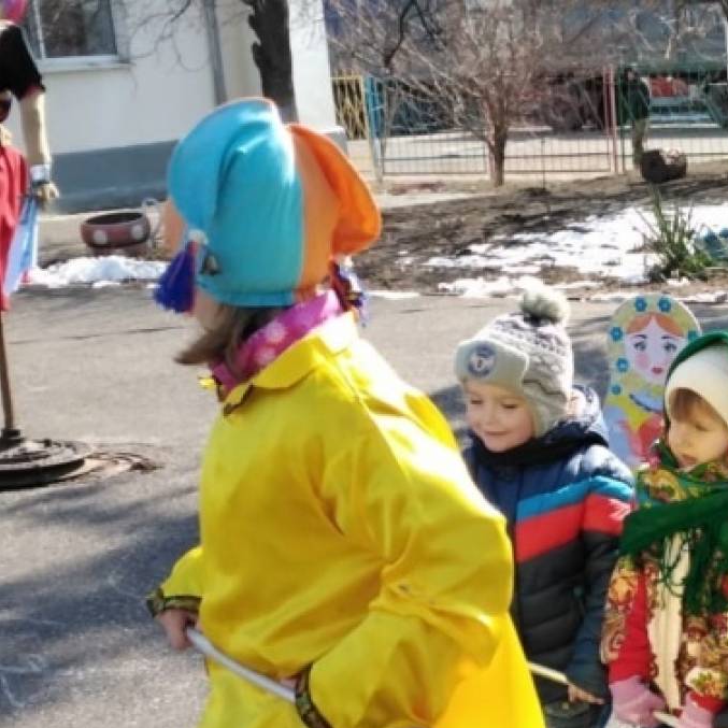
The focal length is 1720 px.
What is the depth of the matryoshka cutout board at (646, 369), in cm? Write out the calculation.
Edges: (675, 296), (614, 448)
True span ≈ 35.4 cm
Apparent span = √((675 − 614)² + (448 − 296)²) = 164 px
Distance from the camera = focal length × true span / apparent span = 1720 × 35.4 / 164 = 371.3 cm
